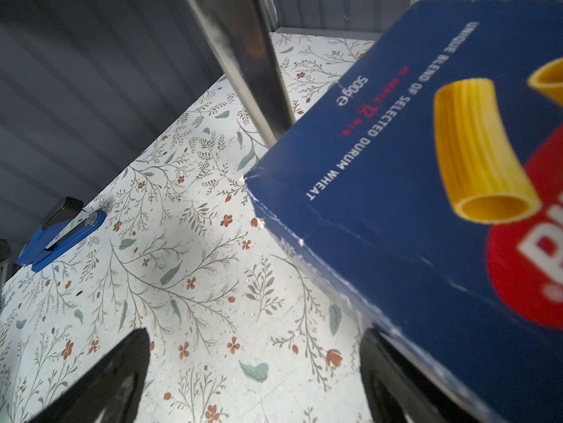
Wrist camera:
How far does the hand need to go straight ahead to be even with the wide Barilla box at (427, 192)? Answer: The axial distance from the jaws to the wide Barilla box at (427, 192) is 1.0 centimeters.
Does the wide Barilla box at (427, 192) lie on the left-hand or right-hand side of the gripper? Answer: Horizontally, the wide Barilla box at (427, 192) is offset from the gripper to the right.
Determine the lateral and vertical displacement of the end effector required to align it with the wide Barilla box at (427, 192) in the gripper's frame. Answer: The in-plane displacement from the gripper axis to the wide Barilla box at (427, 192) amounts to 5.9 centimeters right and 5.6 centimeters up.
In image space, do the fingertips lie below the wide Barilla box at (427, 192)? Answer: Yes.
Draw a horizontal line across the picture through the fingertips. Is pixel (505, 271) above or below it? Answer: In the picture, pixel (505, 271) is above the fingertips.
